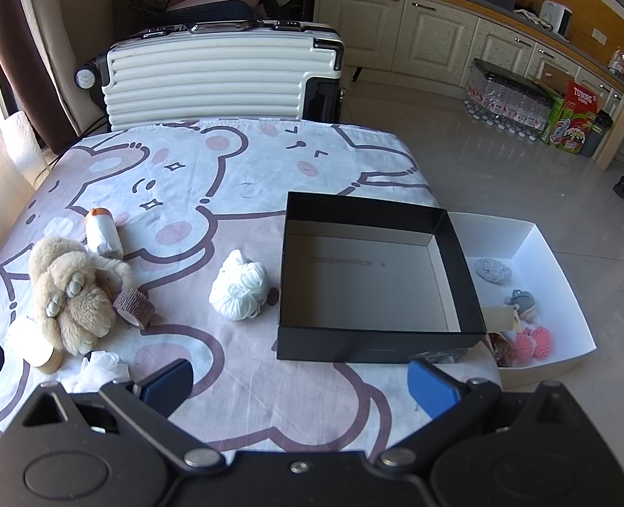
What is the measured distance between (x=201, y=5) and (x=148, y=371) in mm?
795

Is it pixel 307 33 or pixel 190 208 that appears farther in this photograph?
pixel 307 33

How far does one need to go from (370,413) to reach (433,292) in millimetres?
173

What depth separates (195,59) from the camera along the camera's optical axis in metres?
0.52

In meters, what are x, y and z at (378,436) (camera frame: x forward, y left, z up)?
(0.278, -0.063, -0.170)

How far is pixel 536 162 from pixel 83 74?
1.51 meters

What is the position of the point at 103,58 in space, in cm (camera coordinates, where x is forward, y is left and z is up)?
(47.8, 39.7, 39.1)

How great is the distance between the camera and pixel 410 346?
0.966 feet

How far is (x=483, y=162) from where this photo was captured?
101.1cm

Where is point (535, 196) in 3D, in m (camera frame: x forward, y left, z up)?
(0.928, -0.739, 0.202)

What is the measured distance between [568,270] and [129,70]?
113.0cm

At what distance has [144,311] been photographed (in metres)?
0.31

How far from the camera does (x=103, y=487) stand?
3.8 centimetres

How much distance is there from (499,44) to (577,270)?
112.7 cm

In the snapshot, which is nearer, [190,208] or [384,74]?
[190,208]

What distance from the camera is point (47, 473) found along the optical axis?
1.45 inches

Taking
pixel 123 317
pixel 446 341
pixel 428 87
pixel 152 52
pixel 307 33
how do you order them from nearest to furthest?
pixel 446 341 < pixel 123 317 < pixel 152 52 < pixel 307 33 < pixel 428 87

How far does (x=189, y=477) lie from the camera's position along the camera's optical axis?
0.05 metres

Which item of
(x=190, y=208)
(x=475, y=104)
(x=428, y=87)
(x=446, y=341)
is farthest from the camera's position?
(x=428, y=87)

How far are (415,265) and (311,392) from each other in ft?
0.70

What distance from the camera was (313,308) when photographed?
0.36 m

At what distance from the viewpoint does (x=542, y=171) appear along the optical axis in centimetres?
107.7

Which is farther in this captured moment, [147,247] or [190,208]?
[190,208]
